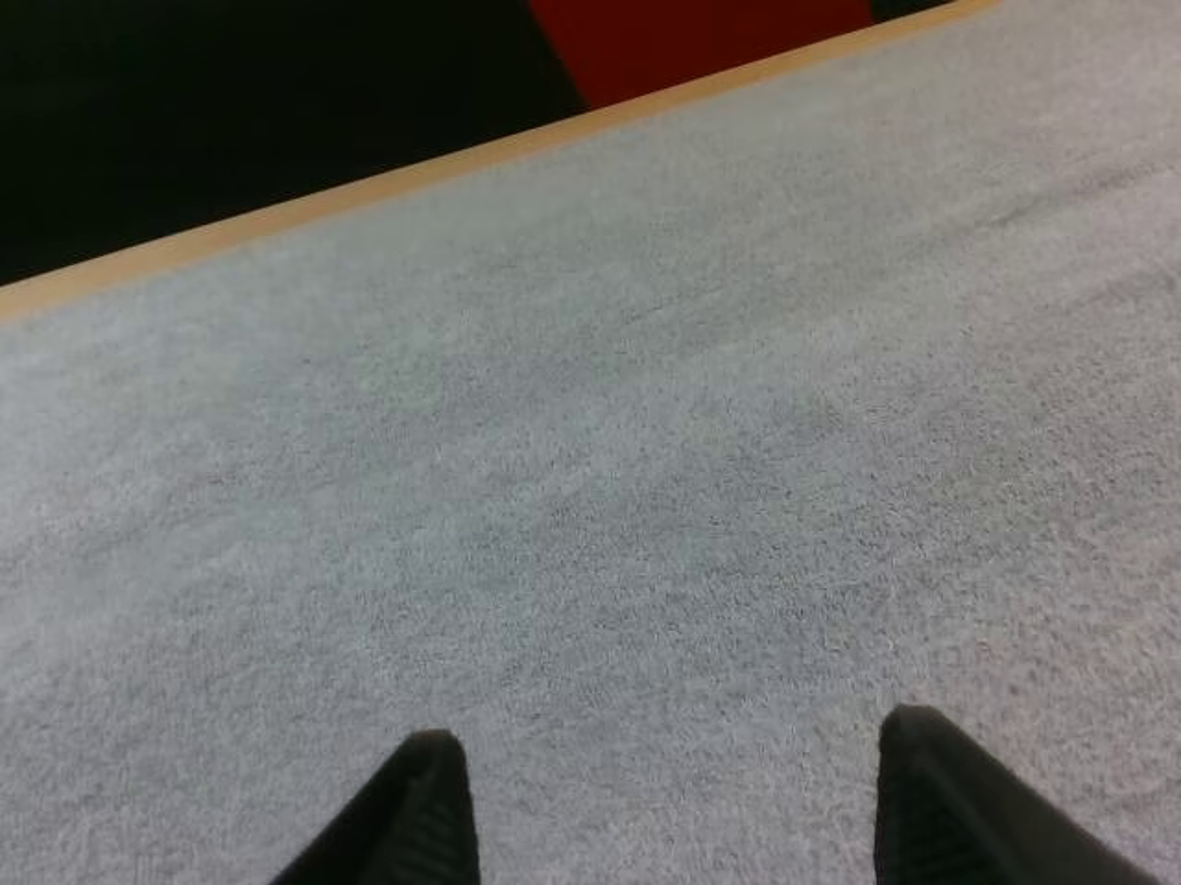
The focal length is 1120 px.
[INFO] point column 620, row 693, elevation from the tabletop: 0.0 cm.
